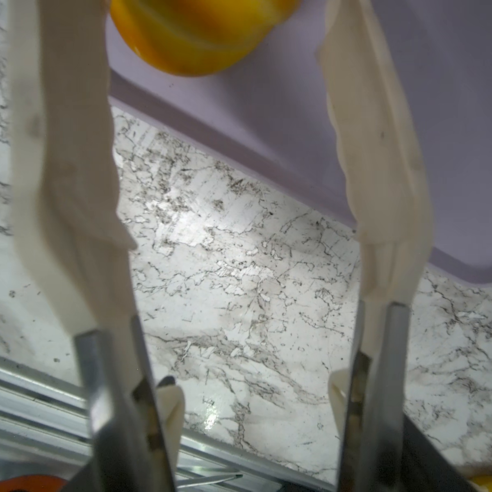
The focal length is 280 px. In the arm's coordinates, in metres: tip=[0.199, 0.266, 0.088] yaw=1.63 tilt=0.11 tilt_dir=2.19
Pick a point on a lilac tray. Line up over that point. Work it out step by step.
Lilac tray: at (486, 127)
Going straight down, the gripper lands at: (256, 272)
Gap right in the image ≈ 0.116 m
Gap up in the image ≈ 0.076 m
Image right, in the arm's axes = (cos(yaw), sin(yaw)) = (cos(1.63), sin(1.63)) = (-0.059, 0.998)
Image up, in the arm's axes = (-sin(yaw), cos(yaw)) = (-0.998, -0.059)
Move = gap right * image right + gap up * image up = 0.116 * (-0.059, 0.998) + 0.076 * (-0.998, -0.059) = (-0.083, 0.111) m
Target = tip + move = (0.199, 0.266) + (-0.083, 0.111) = (0.116, 0.377) m
Distance to move = sqrt((-0.083)^2 + 0.111^2) = 0.139 m
Already lined up (within 0.02 m)? 0.139 >= 0.02, so no
